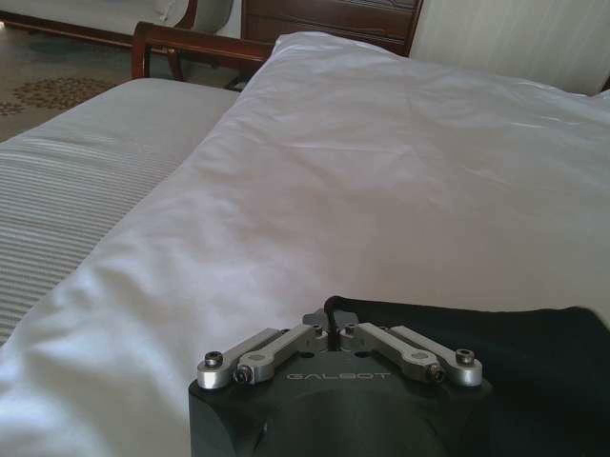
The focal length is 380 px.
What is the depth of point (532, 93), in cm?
96.7
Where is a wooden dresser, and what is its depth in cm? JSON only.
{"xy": [382, 23], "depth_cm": 233.2}
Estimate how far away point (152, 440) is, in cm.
18.9
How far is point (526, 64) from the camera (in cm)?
274.2
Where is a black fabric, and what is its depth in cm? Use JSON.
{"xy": [545, 359], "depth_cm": 24.8}
